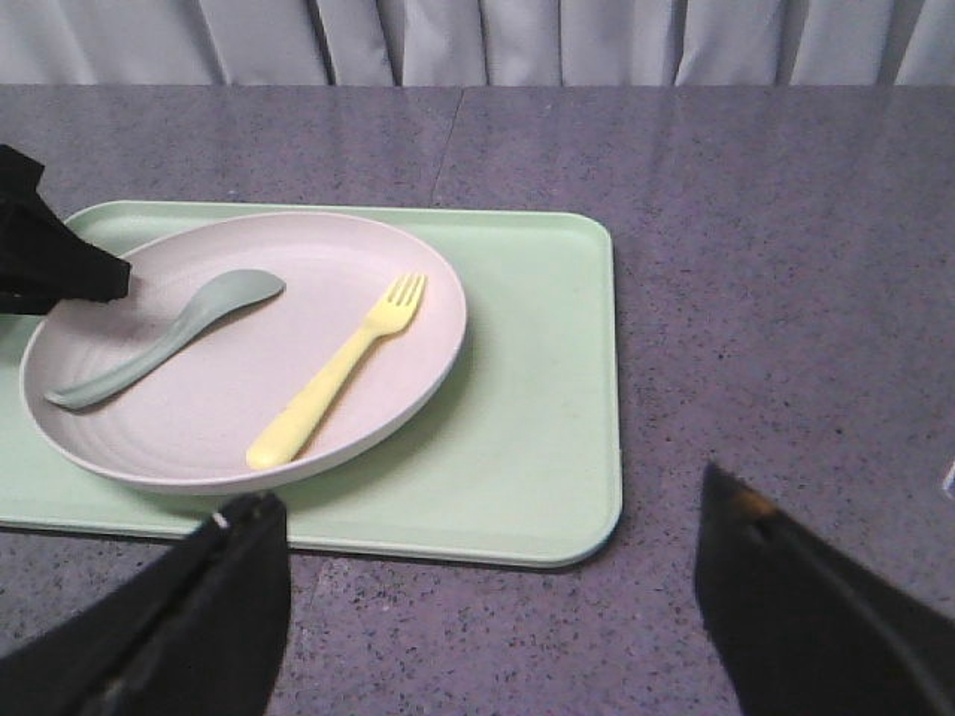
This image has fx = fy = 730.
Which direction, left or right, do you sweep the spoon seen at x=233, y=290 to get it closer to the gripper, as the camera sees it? right
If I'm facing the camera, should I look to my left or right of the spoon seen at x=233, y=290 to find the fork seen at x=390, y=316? left
